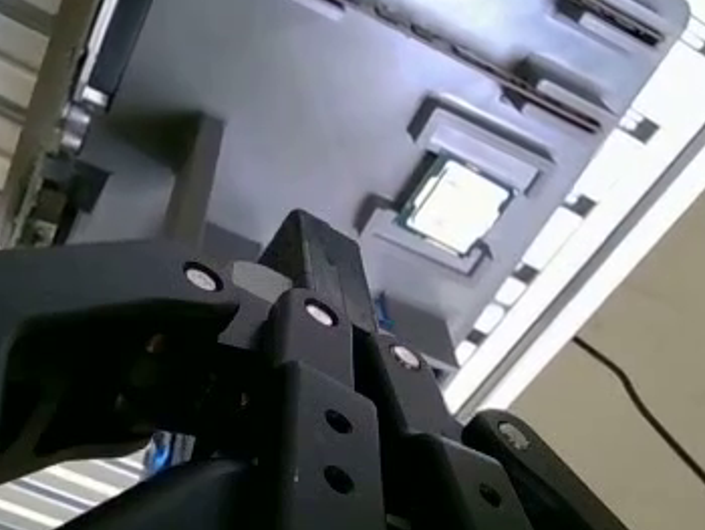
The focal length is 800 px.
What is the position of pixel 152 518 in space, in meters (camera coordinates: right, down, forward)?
(-0.019, 0.024, 0.074)

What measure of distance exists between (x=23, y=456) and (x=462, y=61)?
0.256 metres

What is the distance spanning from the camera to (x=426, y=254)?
13.63 inches

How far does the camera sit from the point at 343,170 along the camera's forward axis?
0.331 meters

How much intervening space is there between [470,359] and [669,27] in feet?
0.572

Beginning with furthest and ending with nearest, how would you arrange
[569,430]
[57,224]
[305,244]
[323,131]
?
[569,430], [323,131], [57,224], [305,244]

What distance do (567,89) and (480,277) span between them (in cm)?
8.7

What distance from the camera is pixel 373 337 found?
0.130 meters

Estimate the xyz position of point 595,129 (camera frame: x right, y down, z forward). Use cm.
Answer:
(9.0, -5.0, 30.9)

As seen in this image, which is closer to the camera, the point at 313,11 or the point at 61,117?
the point at 61,117

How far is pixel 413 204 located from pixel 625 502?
1464 mm

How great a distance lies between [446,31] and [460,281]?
11.1cm

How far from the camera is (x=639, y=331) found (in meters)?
1.392

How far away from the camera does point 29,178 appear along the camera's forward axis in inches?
9.95

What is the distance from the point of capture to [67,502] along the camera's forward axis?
1.386 feet

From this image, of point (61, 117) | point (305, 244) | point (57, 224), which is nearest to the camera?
point (305, 244)

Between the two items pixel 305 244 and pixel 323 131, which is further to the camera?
pixel 323 131

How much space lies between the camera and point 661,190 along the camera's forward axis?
1.174 feet

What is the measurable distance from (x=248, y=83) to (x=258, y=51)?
13mm

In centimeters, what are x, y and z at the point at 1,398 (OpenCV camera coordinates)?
(-3.3, 1.2, 7.1)

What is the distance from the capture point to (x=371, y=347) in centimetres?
12.7

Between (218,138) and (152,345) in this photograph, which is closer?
(152,345)

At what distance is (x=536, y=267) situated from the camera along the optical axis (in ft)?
1.218
